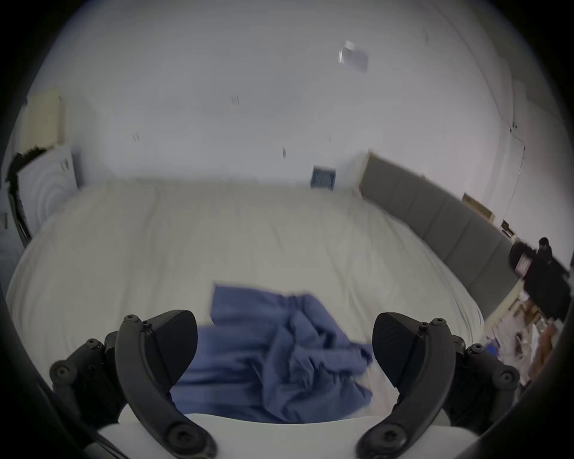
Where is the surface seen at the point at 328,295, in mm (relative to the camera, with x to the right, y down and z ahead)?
(101, 163, 397)

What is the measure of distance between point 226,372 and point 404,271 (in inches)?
23.79

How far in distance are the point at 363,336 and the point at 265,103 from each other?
1.13 meters

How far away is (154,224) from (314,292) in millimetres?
543

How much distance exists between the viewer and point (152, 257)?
1.166ft

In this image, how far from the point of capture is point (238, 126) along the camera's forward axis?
846 millimetres

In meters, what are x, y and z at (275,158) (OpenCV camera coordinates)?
(-0.076, -0.455, 1.009)

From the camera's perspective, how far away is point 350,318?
350 millimetres

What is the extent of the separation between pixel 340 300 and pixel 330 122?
104.3 centimetres

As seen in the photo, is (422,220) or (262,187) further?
(262,187)

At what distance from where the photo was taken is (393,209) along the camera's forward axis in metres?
0.84

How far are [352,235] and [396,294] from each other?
287 mm

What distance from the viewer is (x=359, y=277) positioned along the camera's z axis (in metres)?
0.46

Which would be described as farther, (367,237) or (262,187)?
(262,187)

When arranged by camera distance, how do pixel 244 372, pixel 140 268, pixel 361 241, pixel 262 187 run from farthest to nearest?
pixel 262 187 → pixel 361 241 → pixel 140 268 → pixel 244 372

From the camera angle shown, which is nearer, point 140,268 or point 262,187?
point 140,268

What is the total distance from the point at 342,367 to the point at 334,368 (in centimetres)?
1.6

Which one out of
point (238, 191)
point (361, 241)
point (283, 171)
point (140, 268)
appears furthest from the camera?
point (283, 171)

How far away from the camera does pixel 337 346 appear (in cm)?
25.8

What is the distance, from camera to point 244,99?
29.83 inches

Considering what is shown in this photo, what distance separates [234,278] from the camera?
0.38 meters

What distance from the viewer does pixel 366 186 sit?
1070mm

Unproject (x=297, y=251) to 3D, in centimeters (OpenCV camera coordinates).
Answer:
(3.1, 6.3, 51.3)
